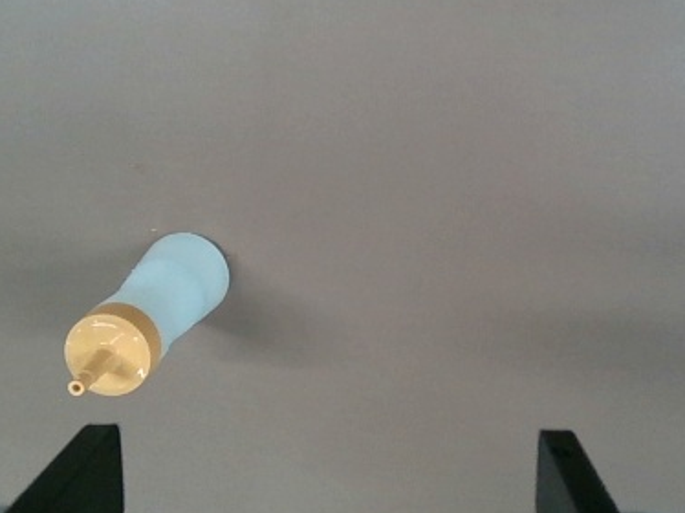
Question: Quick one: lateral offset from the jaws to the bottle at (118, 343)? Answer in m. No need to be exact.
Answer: Around 0.14 meters left.

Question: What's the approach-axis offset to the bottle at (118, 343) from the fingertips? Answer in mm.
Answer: Close to 247 millimeters.

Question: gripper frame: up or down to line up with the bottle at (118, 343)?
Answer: Shift down.

